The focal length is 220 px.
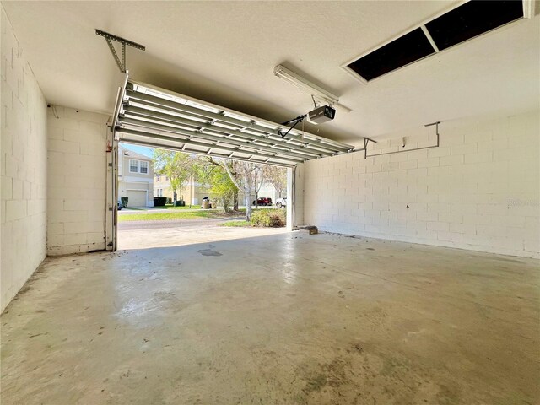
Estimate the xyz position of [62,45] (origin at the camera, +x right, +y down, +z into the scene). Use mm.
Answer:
(-2409, -1822, 2586)

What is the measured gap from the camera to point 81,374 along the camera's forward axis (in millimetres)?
1416

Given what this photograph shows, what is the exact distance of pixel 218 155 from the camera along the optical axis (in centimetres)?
688

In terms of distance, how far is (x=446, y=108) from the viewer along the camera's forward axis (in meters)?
4.27

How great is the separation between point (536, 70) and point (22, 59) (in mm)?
6620

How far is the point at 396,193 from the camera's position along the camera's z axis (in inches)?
253

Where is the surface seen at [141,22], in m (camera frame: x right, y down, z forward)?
(-1.29, -1.81, 2.24)

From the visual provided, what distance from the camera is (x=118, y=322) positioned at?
202 cm

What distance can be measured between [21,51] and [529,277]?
24.5ft

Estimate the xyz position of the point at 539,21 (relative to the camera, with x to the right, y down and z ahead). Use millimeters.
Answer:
(2648, -1778, 2193)

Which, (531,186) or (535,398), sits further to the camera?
(531,186)

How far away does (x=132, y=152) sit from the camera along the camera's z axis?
72.4 feet

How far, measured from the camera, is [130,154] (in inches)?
856

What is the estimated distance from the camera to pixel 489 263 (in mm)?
4094

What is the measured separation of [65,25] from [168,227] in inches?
314

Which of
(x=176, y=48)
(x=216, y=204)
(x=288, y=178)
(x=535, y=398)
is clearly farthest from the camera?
(x=216, y=204)

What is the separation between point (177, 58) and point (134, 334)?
10.1ft

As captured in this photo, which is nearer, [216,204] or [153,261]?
[153,261]

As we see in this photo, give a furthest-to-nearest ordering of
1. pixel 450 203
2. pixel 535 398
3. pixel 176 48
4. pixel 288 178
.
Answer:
1. pixel 288 178
2. pixel 450 203
3. pixel 176 48
4. pixel 535 398

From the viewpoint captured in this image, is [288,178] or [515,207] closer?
[515,207]

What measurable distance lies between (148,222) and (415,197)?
436 inches

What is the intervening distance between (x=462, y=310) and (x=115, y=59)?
190 inches

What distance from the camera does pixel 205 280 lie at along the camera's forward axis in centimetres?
311
